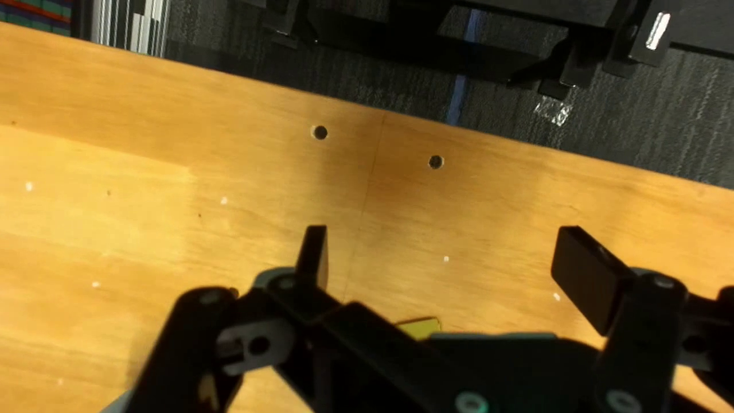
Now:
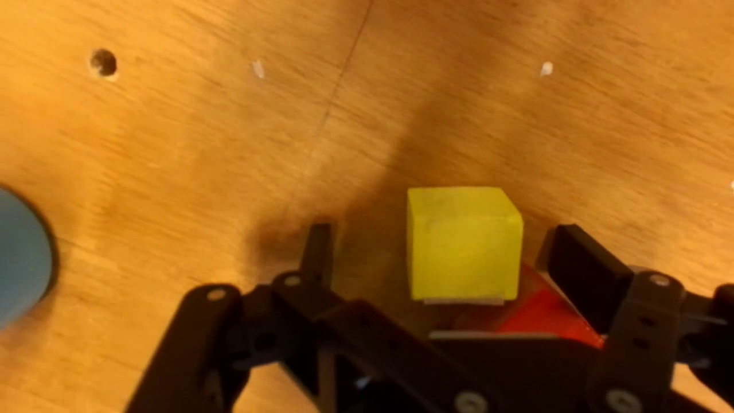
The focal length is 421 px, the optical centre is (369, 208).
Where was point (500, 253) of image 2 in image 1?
hidden
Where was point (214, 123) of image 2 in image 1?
hidden
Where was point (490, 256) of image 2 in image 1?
hidden
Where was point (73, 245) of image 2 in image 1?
hidden
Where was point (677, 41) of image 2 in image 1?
[513, 238]
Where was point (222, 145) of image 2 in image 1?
hidden
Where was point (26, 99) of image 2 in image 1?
hidden
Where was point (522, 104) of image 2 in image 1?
[445, 279]
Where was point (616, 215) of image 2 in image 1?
[506, 322]
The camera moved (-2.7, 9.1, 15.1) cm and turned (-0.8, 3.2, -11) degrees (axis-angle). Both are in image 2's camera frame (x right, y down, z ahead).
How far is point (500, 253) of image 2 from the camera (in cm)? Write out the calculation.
Same point in image 1: hidden, so can't triangulate
Estimated depth ≈ 13.0 cm
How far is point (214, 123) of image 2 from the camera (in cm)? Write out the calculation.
Same point in image 1: hidden, so can't triangulate
Estimated depth ≈ 15.5 cm
